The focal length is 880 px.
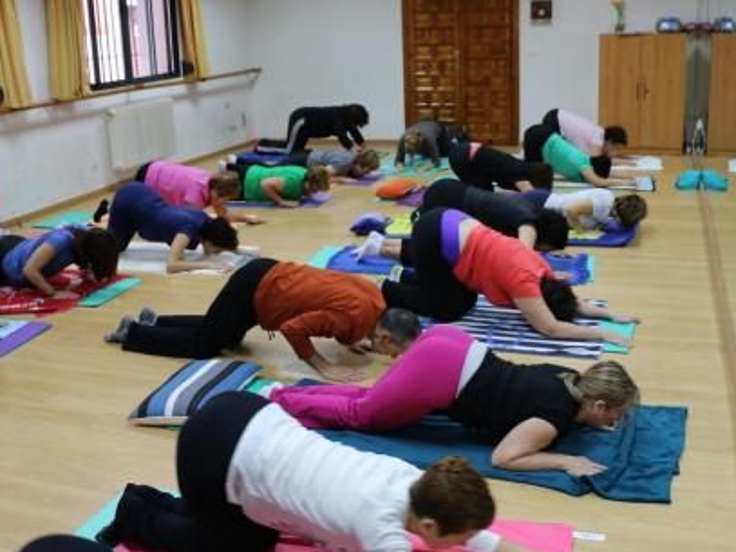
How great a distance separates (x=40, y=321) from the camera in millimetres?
4817

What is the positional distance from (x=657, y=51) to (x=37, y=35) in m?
6.00

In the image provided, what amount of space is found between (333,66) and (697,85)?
14.7 ft

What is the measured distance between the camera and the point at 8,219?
7136 mm

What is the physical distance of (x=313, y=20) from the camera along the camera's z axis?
10.7 meters

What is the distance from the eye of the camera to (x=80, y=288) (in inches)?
208

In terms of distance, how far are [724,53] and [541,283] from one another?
2.33 metres

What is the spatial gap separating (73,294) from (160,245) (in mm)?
1173

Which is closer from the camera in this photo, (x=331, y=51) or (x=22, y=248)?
(x=22, y=248)

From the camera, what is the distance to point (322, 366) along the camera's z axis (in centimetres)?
389

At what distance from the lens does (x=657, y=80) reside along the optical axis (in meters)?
9.15

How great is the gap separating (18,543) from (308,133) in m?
6.76

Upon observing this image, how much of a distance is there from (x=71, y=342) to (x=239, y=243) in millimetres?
1928

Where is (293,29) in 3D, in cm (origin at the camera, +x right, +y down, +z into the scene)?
(-91, -303, 1083)

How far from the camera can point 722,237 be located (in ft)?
15.6

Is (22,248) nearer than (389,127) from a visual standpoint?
Yes

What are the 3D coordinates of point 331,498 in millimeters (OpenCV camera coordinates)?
(-87, 539, 2163)

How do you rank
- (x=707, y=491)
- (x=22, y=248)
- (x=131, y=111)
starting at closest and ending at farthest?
(x=707, y=491) < (x=22, y=248) < (x=131, y=111)

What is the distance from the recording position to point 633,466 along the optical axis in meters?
3.08

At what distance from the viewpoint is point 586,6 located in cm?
960

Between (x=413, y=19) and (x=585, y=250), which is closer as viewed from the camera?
(x=585, y=250)

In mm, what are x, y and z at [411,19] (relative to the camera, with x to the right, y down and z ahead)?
(507, -2999, 10247)

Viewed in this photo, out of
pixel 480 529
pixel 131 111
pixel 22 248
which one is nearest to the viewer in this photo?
pixel 480 529
